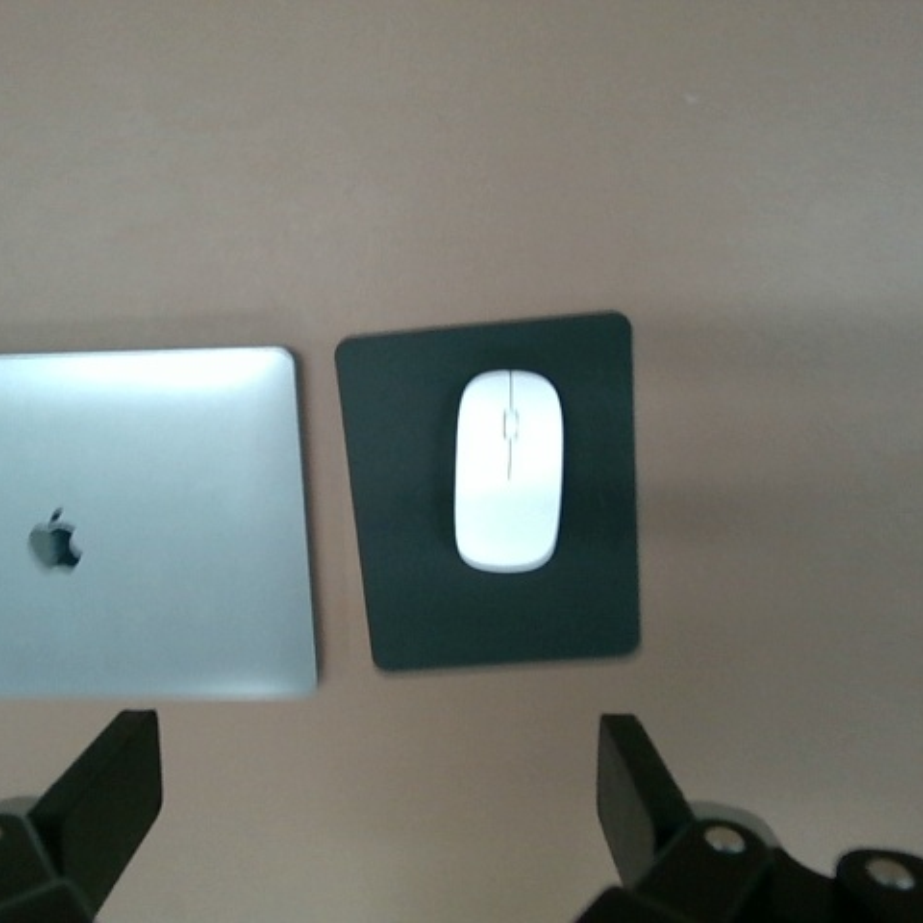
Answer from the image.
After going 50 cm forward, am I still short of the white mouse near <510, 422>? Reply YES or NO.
NO

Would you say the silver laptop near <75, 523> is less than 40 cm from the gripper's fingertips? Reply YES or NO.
YES

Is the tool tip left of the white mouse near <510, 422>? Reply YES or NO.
YES

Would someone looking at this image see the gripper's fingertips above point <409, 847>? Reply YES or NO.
YES

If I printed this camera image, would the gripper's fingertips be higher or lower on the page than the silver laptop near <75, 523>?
lower

